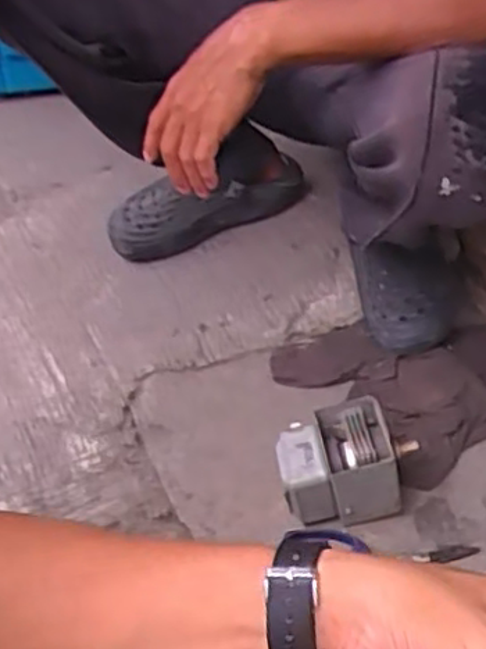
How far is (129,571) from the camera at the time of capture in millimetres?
393

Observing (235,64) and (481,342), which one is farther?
(481,342)

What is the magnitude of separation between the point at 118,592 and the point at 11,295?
758 millimetres

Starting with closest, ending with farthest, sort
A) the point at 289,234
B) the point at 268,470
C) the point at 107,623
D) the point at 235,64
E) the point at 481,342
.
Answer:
the point at 107,623 → the point at 235,64 → the point at 268,470 → the point at 481,342 → the point at 289,234

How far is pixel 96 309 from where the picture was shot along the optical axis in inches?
40.26

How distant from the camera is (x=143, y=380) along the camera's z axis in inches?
37.54

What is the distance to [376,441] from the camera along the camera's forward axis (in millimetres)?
777

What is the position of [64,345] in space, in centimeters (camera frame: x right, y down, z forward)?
(-20.5, 2.6, 101.1)

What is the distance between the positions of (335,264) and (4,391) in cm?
41.1

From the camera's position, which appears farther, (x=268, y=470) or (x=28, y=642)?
(x=268, y=470)

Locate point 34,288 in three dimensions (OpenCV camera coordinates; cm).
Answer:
(-25.6, -4.3, 108.8)

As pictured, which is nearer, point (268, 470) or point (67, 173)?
point (268, 470)

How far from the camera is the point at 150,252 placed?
3.409ft

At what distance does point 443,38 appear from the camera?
63.9 cm

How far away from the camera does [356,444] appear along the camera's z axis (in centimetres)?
77.6

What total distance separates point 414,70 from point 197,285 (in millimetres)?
442

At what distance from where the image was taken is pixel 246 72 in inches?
26.15

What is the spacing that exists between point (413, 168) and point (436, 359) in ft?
1.086

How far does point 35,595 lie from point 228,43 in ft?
1.443

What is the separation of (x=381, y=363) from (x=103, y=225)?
412 mm

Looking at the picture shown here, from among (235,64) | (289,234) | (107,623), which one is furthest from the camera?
(289,234)

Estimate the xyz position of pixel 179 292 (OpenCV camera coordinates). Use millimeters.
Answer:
(-72, -36, 1004)

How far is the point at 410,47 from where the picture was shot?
0.649 meters
